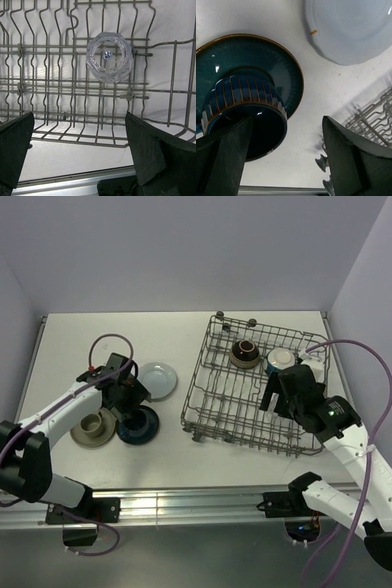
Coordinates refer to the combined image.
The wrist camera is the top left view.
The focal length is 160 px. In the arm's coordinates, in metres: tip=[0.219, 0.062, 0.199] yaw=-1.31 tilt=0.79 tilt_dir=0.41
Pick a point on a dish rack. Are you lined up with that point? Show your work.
Dish rack: at (69, 52)
Spot straight below the gripper: (96, 98)
Offset right in the picture ≈ -0.057 m
Offset up in the picture ≈ 0.095 m
Picture right, in the arm's axes = (cos(yaw), sin(yaw)) = (cos(-1.31), sin(-1.31)) = (0.258, -0.966)
Picture up, in the arm's axes = (-sin(yaw), cos(yaw)) = (0.966, 0.258)
Move = offset right × picture right + offset up × picture up = -0.057 × (0.258, -0.966) + 0.095 × (0.966, 0.258) = (0.077, 0.080) m
Target = tip + move = (0.219, 0.062) + (0.077, 0.080) = (0.296, 0.142) m
Distance to move = √(0.077² + 0.080²) = 0.111 m
Lined up (within 0.02 m)? 0.111 ≥ 0.02, so no
